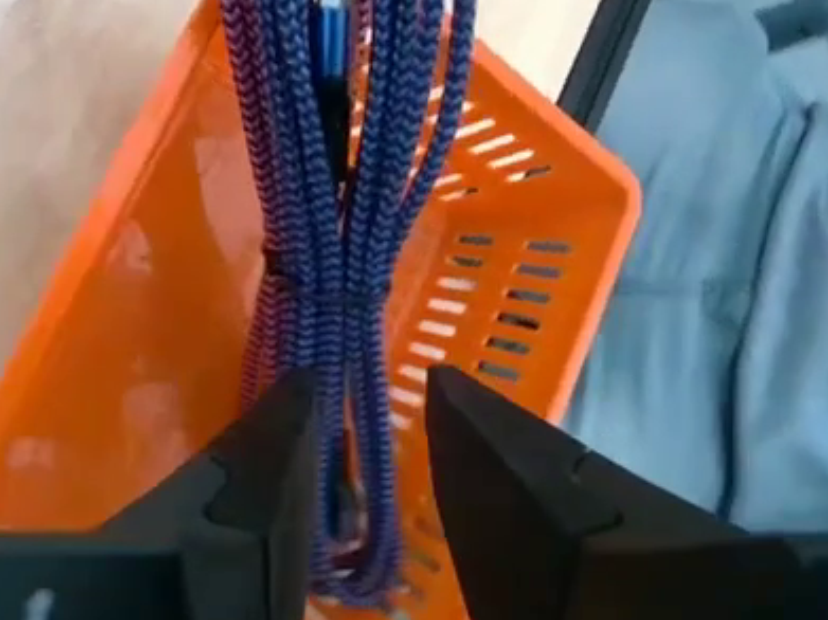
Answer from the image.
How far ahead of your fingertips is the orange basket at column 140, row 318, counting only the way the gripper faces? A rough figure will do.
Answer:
3 inches
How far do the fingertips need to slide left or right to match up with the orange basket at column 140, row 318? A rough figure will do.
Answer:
2 inches to the left
